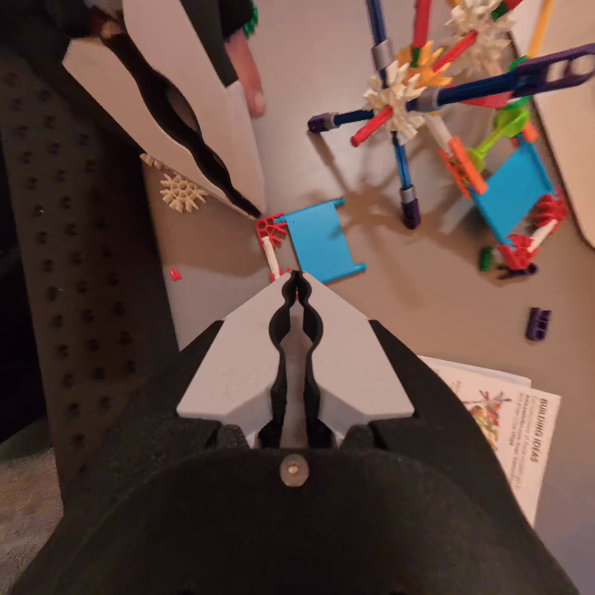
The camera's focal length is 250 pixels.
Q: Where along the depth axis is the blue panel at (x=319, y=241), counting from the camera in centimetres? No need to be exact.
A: 19 centimetres
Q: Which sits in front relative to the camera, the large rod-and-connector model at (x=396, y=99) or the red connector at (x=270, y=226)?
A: the large rod-and-connector model
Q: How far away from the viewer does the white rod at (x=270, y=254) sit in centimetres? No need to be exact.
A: 19 centimetres
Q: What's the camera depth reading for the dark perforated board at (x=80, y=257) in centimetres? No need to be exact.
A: 18 centimetres
